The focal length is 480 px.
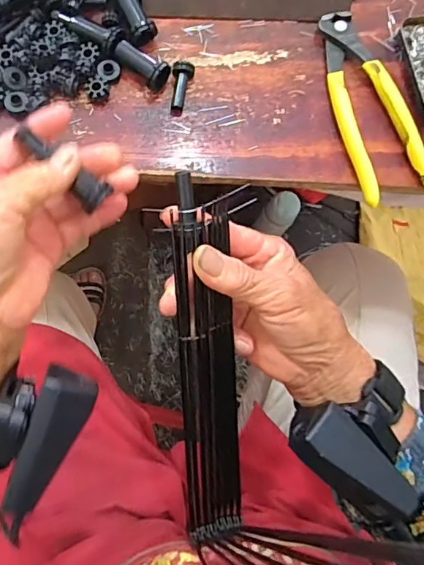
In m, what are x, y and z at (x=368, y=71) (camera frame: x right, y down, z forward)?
(0.124, -0.172, 0.396)

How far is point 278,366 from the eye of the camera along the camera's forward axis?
0.33 m

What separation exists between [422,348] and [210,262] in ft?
3.07

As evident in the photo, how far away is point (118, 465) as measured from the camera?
1.602 ft

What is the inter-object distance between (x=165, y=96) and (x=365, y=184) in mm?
170

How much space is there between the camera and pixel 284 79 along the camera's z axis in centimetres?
39.7

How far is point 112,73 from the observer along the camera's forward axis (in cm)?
36.8

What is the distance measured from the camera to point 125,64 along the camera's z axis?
369 mm

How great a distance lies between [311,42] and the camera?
0.41 m

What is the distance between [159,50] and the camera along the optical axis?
38.7 cm

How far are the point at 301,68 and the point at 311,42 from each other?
2.7 centimetres

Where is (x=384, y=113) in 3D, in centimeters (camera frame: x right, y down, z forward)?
(13.7, -13.8, 39.9)

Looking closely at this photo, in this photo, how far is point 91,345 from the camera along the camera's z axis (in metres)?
0.56

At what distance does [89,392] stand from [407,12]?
16.07 inches

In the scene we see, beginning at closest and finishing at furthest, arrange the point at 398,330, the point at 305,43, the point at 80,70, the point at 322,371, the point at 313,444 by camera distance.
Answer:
the point at 313,444 < the point at 322,371 < the point at 80,70 < the point at 305,43 < the point at 398,330

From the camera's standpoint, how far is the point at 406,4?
423 millimetres

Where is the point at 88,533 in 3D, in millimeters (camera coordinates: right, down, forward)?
(-107, 211, 418)

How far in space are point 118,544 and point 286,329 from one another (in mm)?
246

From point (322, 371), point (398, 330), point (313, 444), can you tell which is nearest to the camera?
point (313, 444)

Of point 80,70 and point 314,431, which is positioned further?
point 80,70

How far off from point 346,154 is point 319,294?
133 mm

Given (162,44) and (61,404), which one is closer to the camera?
(61,404)

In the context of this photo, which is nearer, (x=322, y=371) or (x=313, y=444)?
(x=313, y=444)
